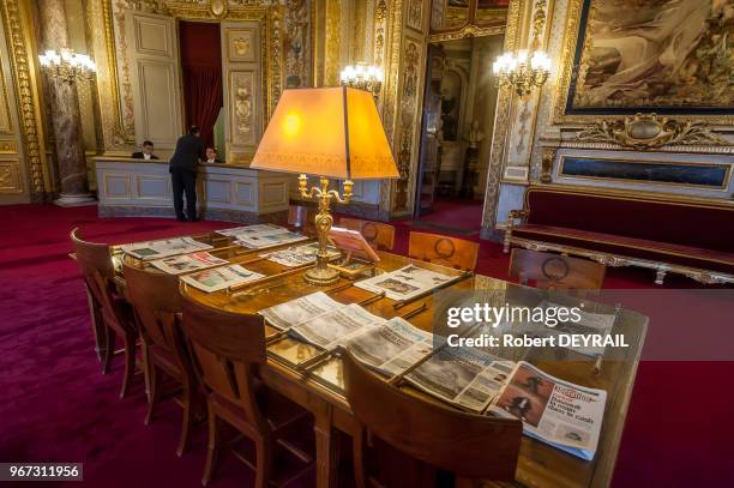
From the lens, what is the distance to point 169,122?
25.1 ft

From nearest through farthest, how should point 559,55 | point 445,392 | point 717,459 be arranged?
point 445,392
point 717,459
point 559,55

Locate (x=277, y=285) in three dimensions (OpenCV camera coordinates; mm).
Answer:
(-392, 184, 1734)

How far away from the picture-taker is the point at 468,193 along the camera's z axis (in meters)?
10.6

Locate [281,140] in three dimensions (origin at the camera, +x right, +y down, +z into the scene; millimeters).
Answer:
(-360, -433, 1658)

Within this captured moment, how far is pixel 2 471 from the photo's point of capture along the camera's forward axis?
1.62 m

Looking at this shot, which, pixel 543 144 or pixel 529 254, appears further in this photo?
pixel 543 144

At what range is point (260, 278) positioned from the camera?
1770 millimetres

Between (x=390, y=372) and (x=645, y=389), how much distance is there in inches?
85.5

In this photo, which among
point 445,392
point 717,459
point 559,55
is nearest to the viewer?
point 445,392

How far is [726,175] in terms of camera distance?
4.21m

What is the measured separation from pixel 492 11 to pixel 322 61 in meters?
3.91

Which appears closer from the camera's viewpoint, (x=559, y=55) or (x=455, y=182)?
(x=559, y=55)

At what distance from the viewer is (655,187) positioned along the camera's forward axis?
458 centimetres

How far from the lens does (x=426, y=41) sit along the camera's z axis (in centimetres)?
659

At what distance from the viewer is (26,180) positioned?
7.03 m

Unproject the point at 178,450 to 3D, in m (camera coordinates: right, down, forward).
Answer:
(-0.83, 0.91, 1.75)

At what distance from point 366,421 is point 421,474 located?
0.91 ft

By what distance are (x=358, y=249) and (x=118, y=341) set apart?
1.90m

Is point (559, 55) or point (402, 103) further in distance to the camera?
point (402, 103)

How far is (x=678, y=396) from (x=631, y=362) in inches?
62.4

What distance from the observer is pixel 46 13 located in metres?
6.46

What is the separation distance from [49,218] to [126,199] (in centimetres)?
112
